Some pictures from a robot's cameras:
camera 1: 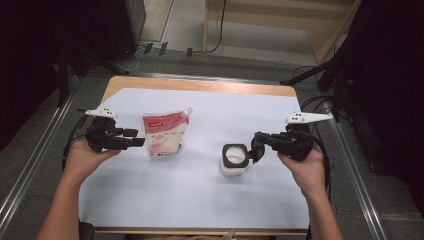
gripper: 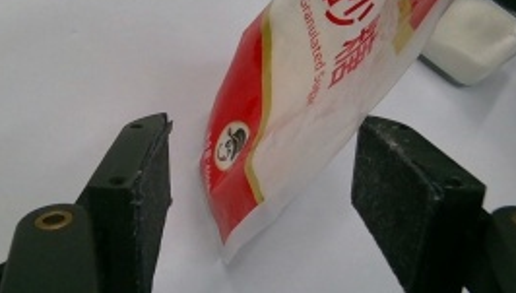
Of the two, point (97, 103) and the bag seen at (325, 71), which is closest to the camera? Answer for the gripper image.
bag seen at (325, 71)
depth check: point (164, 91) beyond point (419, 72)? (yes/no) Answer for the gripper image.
no
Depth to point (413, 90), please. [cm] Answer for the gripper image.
31.1
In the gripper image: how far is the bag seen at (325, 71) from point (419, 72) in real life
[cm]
20.6
